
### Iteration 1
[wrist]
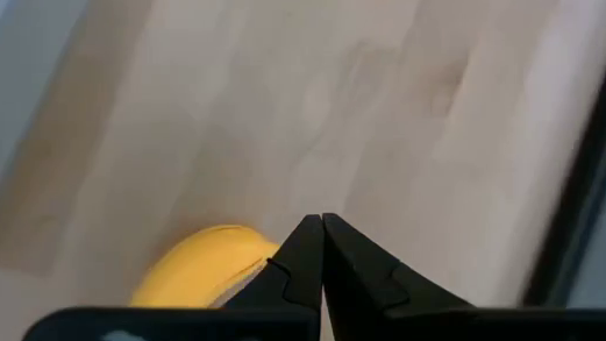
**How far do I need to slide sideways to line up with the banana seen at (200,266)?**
53 mm to the left


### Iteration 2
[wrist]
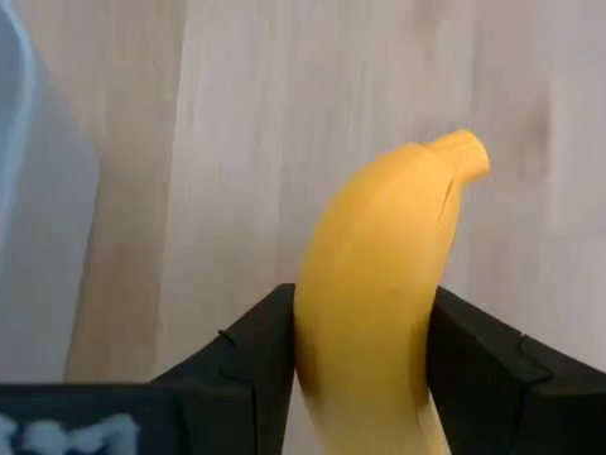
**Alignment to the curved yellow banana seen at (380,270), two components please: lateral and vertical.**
3 mm to the right, 16 mm up

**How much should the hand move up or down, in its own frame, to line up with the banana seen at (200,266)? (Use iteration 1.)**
61 mm down

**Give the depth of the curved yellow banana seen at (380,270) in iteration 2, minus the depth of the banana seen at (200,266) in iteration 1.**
-102 mm

